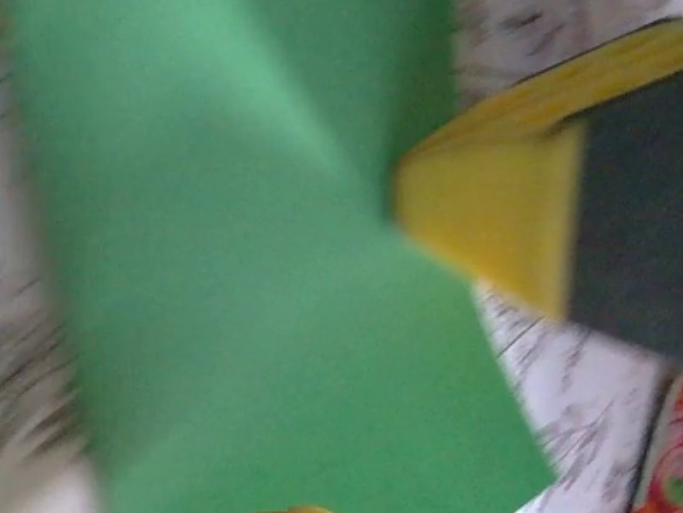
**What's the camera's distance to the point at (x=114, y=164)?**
96 mm

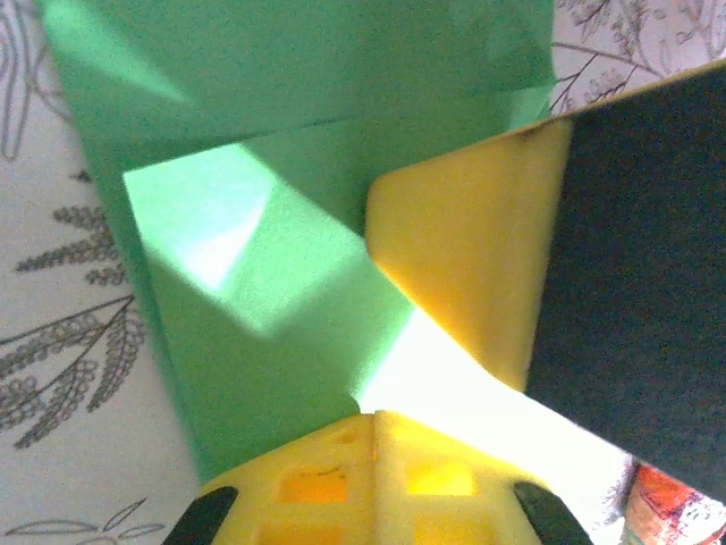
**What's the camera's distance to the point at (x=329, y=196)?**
78 mm

